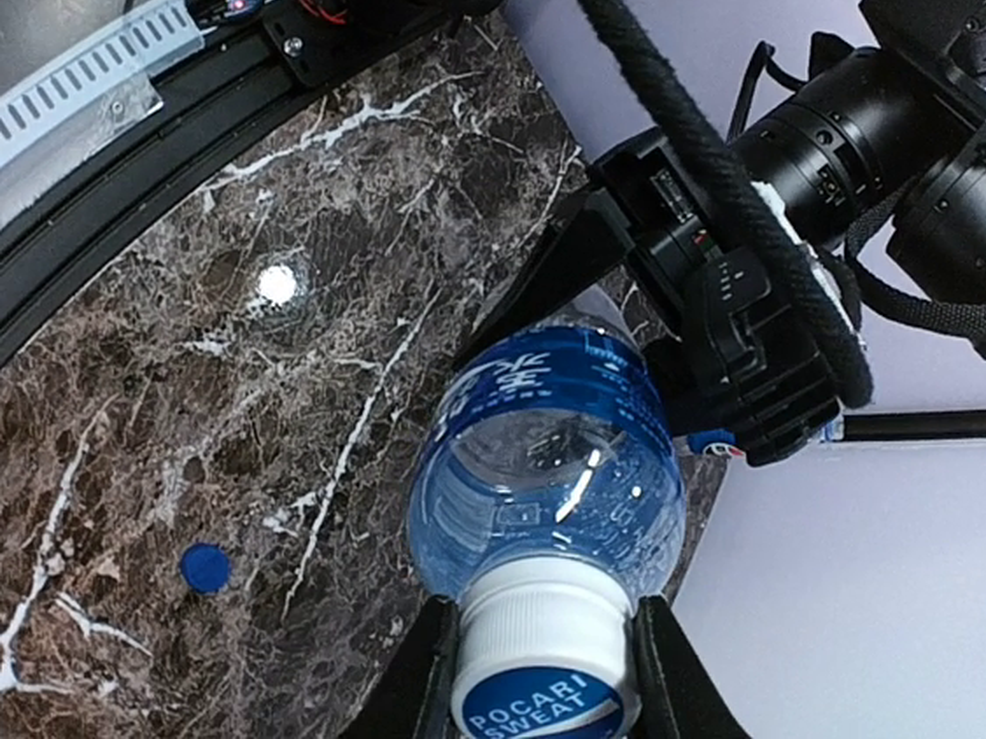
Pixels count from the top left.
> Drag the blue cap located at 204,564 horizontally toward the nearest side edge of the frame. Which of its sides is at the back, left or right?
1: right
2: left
1
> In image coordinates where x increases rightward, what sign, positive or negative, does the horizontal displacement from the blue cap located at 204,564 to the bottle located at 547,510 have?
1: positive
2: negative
1
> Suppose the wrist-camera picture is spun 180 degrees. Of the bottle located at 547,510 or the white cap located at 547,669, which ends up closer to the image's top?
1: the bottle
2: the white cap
2
